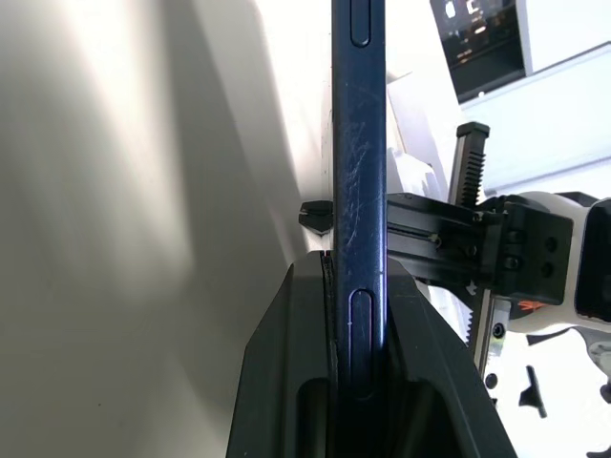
Operator: what is distance of the surface at (99, 156) to the camera
Round it. Don't use digits.
Robot: Eight centimetres
Operator: Please compute the straight-line distance between the surface at (99, 156) and the surface at (51, 309). Round it. Don't use digits.
Robot: Four centimetres
Operator: Tell me which of the surface at (189, 163) and the surface at (357, 404) is more distant from the lens.
Robot: The surface at (189, 163)
Operator: What's the range from the camera to the surface at (469, 207)? Round it. Don't use digits.
Robot: Sixteen centimetres
Operator: Report the depth value at the surface at (130, 414). Round it. Don't use digits.
Robot: Eight centimetres
